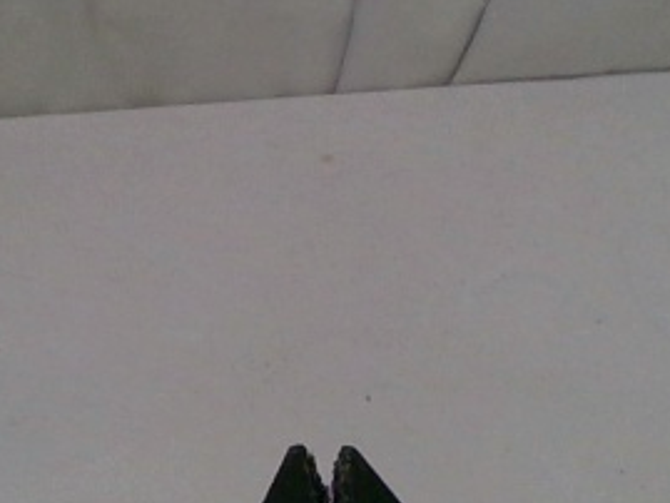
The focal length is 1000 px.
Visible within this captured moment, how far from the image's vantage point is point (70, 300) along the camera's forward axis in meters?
0.449

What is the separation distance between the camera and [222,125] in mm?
631

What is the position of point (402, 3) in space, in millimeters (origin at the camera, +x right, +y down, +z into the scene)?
(41, -157, 635)

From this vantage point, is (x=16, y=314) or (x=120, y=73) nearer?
(x=16, y=314)

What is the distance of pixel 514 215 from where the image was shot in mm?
548

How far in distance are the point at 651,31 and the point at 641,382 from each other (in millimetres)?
362

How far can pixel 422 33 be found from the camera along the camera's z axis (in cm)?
66.3

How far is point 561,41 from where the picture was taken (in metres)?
0.696

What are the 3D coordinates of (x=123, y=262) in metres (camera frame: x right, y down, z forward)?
(-0.104, 0.005, 0.480)

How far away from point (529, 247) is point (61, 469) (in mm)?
272

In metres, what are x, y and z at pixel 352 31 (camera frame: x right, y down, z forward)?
(0.010, -0.142, 0.643)

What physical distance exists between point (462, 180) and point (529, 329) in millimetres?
145

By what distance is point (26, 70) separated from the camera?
23.82 inches

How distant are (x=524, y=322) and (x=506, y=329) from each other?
0.039 feet

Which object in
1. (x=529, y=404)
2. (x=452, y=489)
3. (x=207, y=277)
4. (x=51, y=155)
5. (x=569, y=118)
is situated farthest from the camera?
(x=569, y=118)

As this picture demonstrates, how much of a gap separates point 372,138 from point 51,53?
20.7 centimetres

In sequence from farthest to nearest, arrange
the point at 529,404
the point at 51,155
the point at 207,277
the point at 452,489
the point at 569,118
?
1. the point at 569,118
2. the point at 51,155
3. the point at 207,277
4. the point at 529,404
5. the point at 452,489

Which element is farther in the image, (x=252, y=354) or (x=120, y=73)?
(x=120, y=73)

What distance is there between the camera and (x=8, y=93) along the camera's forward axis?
611 millimetres

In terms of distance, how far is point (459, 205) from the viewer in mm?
555

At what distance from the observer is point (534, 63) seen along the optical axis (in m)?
0.706

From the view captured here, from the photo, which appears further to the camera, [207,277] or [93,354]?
[207,277]

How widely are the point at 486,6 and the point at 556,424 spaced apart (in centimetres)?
34.6
